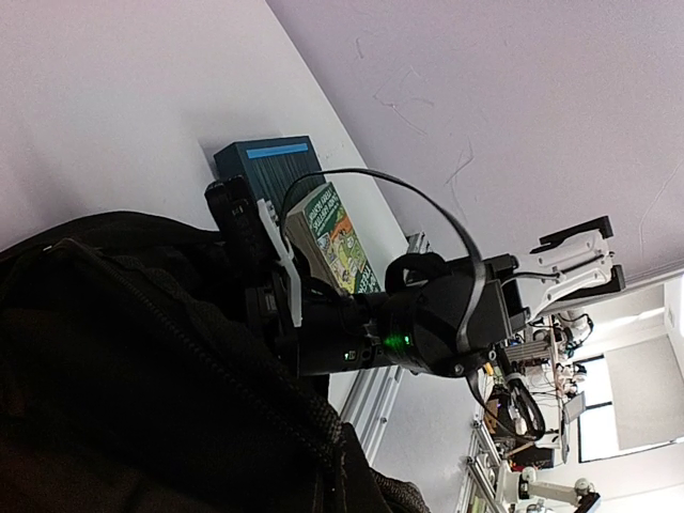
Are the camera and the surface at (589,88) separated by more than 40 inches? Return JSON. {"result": false}
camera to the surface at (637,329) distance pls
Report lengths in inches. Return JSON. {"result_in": 142.7}
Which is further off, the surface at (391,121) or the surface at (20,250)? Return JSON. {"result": "surface at (391,121)"}
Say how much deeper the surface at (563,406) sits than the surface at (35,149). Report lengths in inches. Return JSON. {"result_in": 72.8}
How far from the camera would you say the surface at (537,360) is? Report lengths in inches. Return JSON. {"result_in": 122.9}
